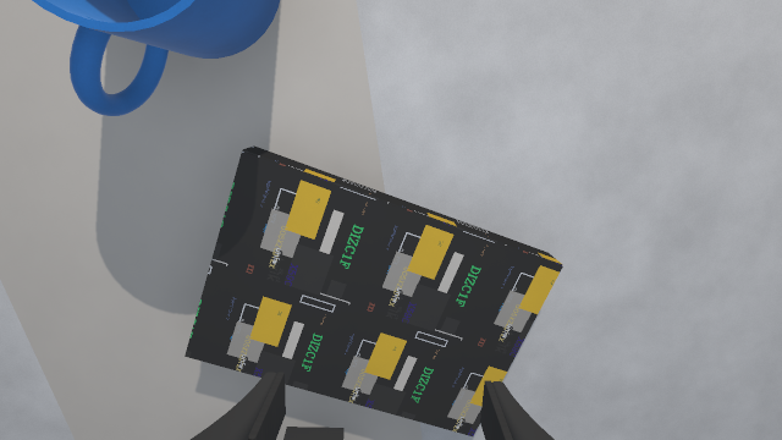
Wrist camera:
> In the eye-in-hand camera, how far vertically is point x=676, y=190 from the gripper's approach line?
Roughly 1.6 inches up.
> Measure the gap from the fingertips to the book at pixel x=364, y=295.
Roughly 4.7 inches.
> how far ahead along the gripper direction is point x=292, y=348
That'd be 4.6 inches.
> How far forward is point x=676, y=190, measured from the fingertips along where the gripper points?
Point x=676, y=190 is 5.9 inches ahead.
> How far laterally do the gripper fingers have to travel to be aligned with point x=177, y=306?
5.6 inches to the left, approximately.
